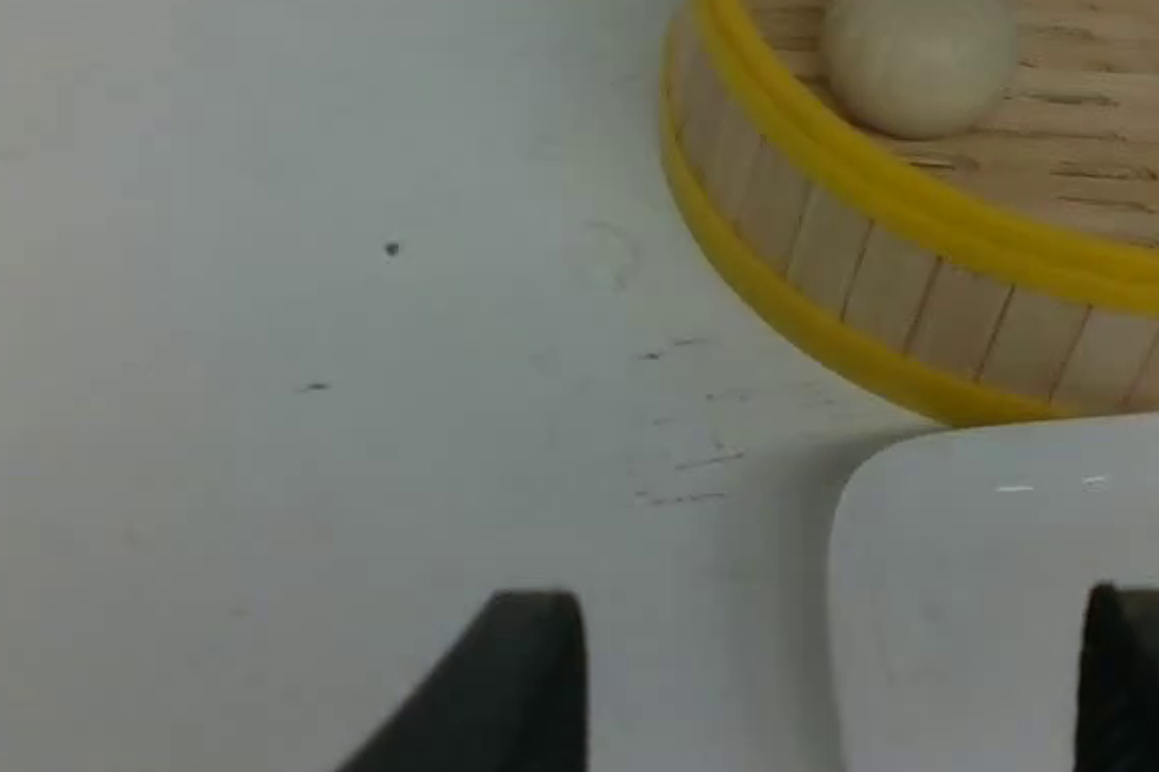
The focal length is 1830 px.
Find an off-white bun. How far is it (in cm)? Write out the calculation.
Position in the image: (924, 25)
Edge pixels: (822, 48), (1015, 48)
Span in pixels = 1015 - 822 = 193 px
Real span ≈ 5.1 cm
Distance from the camera = focal length · real span / span in pixels = 1830 · 5.1 / 193 = 48.4 cm
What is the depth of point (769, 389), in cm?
45.8
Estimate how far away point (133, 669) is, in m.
0.376
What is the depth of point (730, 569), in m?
0.419
